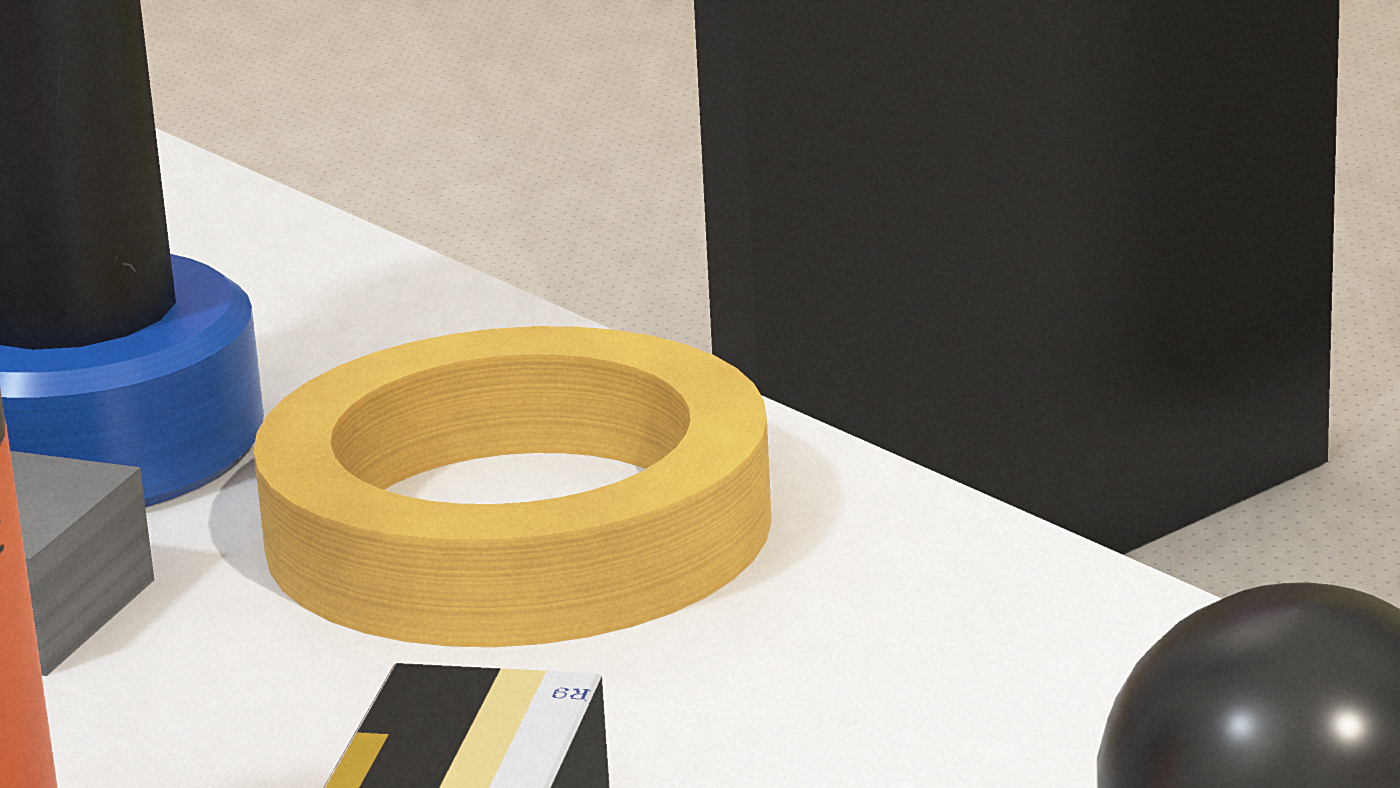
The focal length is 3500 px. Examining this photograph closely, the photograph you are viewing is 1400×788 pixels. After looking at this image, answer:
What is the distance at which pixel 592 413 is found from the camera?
2.542 ft

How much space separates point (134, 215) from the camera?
75.9 cm

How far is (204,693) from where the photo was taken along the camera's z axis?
687 mm

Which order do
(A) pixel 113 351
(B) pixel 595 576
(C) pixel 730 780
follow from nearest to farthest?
(C) pixel 730 780 < (B) pixel 595 576 < (A) pixel 113 351

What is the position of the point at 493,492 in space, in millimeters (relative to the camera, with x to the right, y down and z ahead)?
(-45, 22, 765)

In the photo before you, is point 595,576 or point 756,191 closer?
point 595,576

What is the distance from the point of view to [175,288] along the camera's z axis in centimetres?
78.9

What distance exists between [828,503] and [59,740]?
0.576 ft

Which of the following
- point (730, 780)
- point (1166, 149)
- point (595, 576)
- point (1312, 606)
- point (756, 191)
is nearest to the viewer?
point (1312, 606)

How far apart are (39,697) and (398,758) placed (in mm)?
59

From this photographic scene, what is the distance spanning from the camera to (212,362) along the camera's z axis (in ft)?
2.506

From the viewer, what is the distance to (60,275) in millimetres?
754

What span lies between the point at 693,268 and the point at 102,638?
2.540 metres

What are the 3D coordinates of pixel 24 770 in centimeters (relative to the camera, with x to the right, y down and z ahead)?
(-10.8, 6.0, 56.1)

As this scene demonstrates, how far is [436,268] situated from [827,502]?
0.175 meters

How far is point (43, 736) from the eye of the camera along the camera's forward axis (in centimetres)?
56.9

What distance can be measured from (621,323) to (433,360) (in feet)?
7.735

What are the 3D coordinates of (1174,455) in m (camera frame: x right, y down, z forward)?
(0.361, 0.047, 2.660)

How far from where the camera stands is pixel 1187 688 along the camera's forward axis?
54.9cm

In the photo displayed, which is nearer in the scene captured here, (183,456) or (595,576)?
(595,576)

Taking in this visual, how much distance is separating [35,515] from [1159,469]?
200.9cm

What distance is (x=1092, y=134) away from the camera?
8.196ft

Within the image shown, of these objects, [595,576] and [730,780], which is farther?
[595,576]
